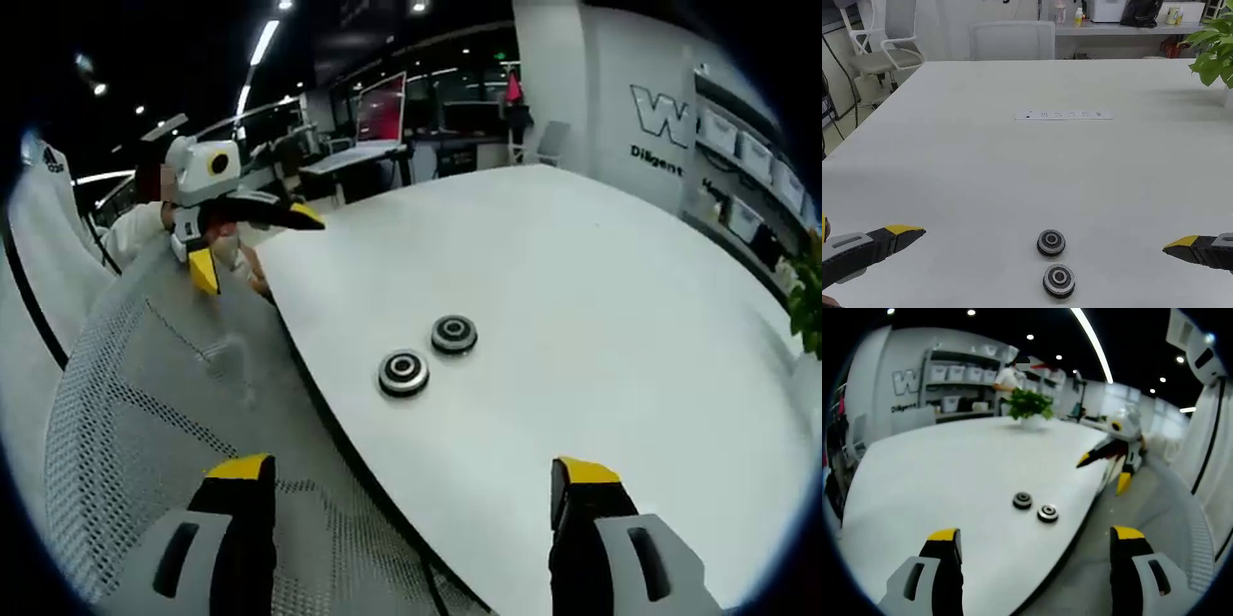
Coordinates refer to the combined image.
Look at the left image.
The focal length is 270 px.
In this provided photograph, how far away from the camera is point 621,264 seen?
1.140 ft

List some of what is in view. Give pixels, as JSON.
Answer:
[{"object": "mesh chair seat", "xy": [169, 410]}]

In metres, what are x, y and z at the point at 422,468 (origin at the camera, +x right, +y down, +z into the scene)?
(0.006, 0.104, 0.178)

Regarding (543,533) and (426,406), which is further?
(426,406)

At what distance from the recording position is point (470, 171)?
82.77 inches

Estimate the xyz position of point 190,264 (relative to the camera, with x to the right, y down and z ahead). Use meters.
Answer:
(-0.202, -0.057, 0.179)

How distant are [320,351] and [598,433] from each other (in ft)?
0.896

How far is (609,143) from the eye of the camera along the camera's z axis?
4.400 feet

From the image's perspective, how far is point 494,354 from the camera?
24.7cm

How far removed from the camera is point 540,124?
1677mm

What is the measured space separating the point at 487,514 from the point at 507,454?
49 millimetres

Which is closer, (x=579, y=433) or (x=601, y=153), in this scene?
(x=579, y=433)

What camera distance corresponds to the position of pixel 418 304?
12.03 inches

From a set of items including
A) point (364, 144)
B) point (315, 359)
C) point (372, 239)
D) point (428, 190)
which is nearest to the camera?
point (315, 359)

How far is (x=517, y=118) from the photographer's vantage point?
1738 mm

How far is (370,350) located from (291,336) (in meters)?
0.101

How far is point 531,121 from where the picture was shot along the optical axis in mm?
1715

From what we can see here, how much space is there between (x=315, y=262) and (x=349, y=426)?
0.941ft
